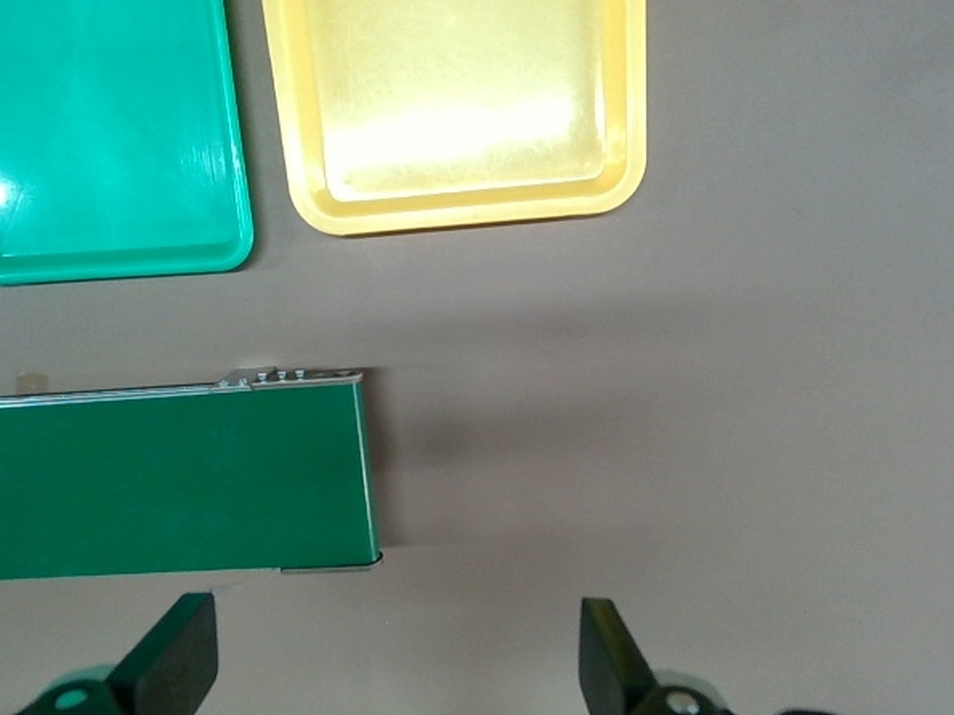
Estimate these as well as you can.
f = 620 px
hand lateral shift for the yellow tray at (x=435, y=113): Right: 6 mm
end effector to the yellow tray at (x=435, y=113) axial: 337 mm
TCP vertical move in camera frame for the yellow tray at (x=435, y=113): Up
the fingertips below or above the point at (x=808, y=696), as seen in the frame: Above
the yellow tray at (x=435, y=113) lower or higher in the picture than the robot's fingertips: Higher
